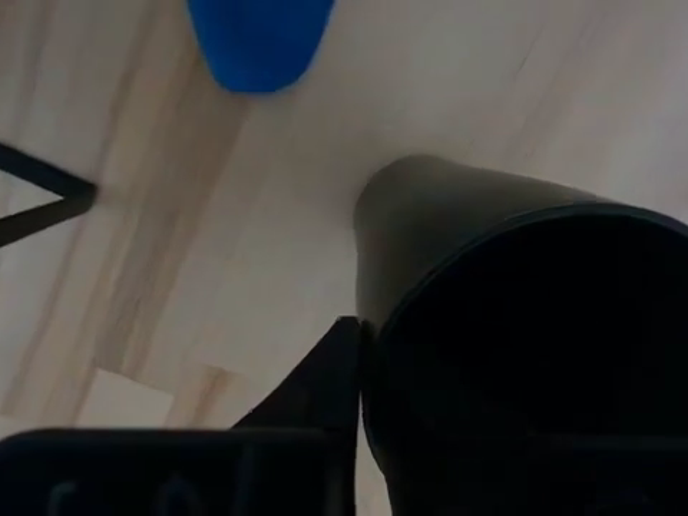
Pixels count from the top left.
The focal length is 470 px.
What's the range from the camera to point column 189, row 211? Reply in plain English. It's roughly 8.2 inches from the lens.
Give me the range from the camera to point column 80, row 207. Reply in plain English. The camera is 7.5 inches from point column 80, row 207.
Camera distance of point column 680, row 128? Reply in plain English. Somewhere near 8.3 inches.
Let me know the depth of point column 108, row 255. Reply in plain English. Approximately 8.4 inches.
